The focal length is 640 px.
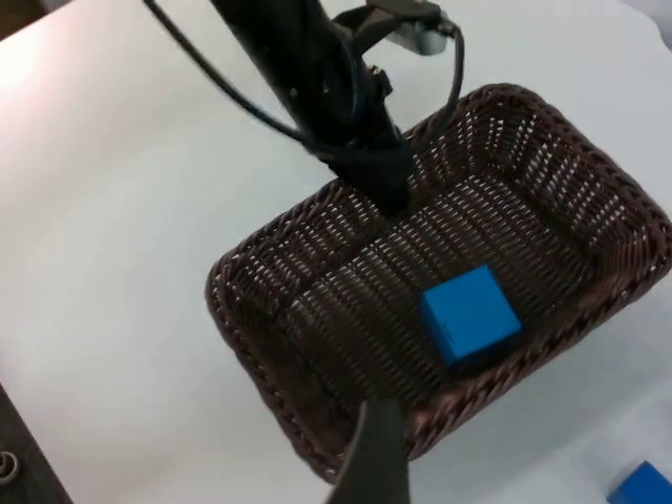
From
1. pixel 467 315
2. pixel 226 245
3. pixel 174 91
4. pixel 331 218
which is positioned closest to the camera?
pixel 467 315

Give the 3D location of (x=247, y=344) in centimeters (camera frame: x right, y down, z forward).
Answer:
(-6.1, 5.2, 44.3)

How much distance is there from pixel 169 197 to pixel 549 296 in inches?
14.07

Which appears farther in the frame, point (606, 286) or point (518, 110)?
point (518, 110)

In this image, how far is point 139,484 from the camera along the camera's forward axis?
477mm

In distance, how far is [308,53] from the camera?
0.402 meters

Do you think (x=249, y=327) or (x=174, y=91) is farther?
(x=174, y=91)

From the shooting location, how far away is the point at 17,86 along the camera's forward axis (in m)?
0.711

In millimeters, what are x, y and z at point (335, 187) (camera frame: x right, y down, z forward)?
(1, -65, 503)

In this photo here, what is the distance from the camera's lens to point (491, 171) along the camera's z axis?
594mm

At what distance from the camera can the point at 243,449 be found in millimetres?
485

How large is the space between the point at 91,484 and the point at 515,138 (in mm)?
443

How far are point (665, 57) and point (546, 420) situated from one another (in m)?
0.405

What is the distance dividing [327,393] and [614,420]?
0.700ft

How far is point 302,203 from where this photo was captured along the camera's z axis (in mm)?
499

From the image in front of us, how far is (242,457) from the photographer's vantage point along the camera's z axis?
48.2 cm

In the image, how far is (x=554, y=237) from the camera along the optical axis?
555mm

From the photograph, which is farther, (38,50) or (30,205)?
(38,50)

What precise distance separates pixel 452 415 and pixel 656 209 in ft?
0.714

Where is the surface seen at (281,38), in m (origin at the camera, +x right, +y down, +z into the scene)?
(-0.032, -0.142, 0.395)

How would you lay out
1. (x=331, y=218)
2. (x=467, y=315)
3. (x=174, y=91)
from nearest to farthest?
1. (x=467, y=315)
2. (x=331, y=218)
3. (x=174, y=91)

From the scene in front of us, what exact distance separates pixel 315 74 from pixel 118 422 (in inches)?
12.02

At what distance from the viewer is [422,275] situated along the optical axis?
0.544m
